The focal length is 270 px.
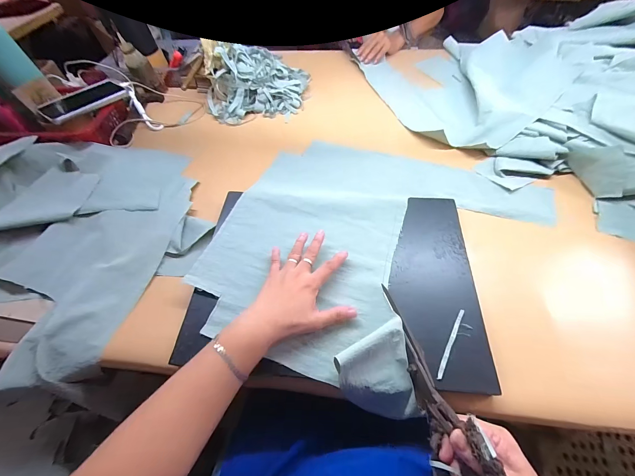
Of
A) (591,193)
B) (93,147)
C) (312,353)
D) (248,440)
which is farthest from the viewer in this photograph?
(93,147)

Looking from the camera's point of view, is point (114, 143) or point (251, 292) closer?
point (251, 292)

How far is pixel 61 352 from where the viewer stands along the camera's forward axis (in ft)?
1.201

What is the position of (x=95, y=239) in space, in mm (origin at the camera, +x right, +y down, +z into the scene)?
(-380, 3, 462)

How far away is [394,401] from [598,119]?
644mm

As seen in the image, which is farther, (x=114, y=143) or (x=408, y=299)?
(x=114, y=143)

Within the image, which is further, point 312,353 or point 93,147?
point 93,147

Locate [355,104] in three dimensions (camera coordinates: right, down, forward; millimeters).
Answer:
(94, -334, 676)

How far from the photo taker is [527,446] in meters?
0.581

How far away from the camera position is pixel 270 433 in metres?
0.455

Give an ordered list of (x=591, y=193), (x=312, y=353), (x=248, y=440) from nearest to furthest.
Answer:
(x=312, y=353), (x=248, y=440), (x=591, y=193)

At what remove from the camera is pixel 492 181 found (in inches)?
19.92

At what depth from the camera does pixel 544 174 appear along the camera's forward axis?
50.7 cm

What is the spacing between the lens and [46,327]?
0.367 m

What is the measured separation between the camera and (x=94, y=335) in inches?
15.32

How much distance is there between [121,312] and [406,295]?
1.411 ft

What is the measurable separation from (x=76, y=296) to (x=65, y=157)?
28.4 centimetres

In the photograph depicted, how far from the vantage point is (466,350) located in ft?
1.113

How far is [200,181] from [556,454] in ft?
3.089

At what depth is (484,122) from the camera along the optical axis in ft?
1.869

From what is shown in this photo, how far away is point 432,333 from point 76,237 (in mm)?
582

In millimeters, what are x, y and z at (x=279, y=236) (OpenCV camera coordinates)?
(-62, -2, 438)

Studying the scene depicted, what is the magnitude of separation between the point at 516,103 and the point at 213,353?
0.783 meters
